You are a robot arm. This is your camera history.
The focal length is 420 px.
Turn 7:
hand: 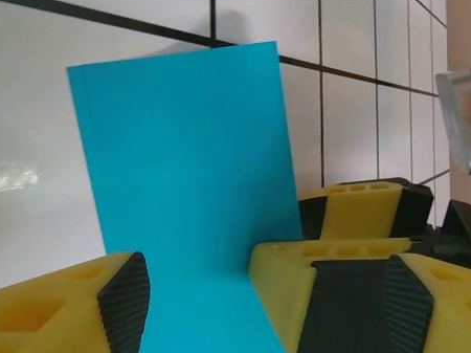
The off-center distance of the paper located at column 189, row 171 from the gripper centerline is 2.8 cm left.
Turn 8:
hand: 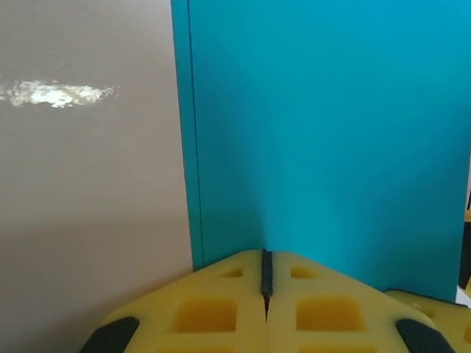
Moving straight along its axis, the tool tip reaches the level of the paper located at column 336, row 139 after 2.0 cm.
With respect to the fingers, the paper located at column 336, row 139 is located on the right.
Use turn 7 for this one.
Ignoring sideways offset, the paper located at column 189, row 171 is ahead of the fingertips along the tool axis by 6.2 cm.
